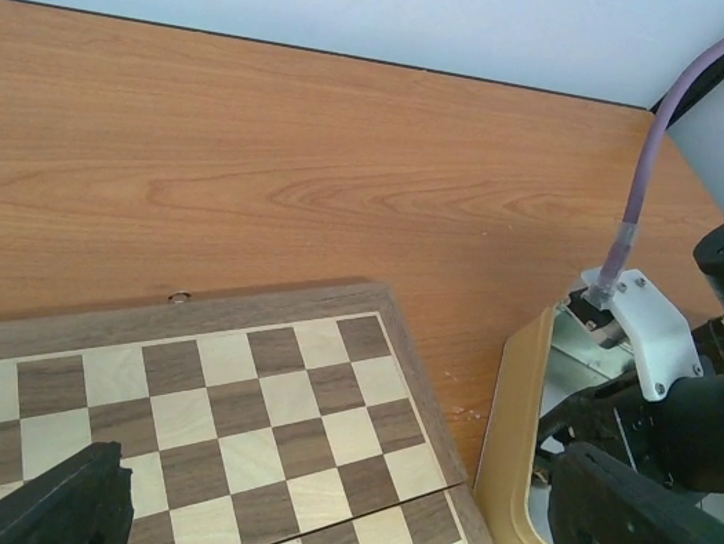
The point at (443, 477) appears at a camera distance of 32 centimeters.
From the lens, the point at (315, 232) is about 42 centimeters away.
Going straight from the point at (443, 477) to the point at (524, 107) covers 48 centimeters.
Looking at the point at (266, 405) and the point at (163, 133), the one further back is the point at (163, 133).
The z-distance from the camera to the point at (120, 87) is 42 centimeters.
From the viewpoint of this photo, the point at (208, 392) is 29 centimeters away.
